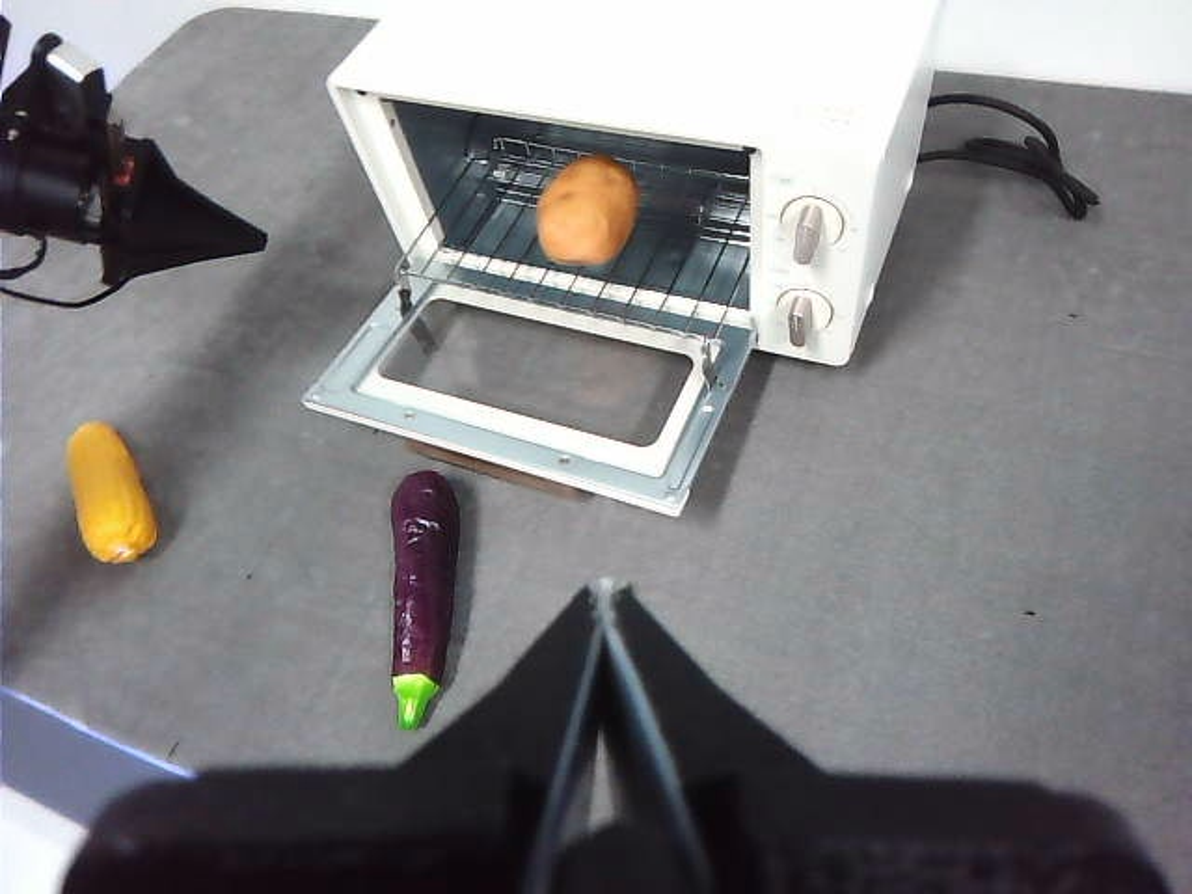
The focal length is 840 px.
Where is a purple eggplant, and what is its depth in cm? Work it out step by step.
Position in the image: (423, 559)
Edge pixels: (425, 472), (425, 721)
Span in the image = 721 - 472 = 249 px
Actual span: about 16.2 cm
Distance from the camera = focal length * actual span / span in the image = 840 * 16.2 / 249 = 54.7 cm
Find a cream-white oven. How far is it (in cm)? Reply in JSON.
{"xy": [820, 73], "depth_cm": 49.2}
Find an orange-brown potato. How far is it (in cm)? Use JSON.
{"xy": [585, 209], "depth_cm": 55.6}
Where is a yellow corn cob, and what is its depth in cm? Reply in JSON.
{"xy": [107, 492], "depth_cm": 59.5}
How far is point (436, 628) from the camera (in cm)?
52.3
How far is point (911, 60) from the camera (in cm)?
49.1
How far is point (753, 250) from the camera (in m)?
0.53
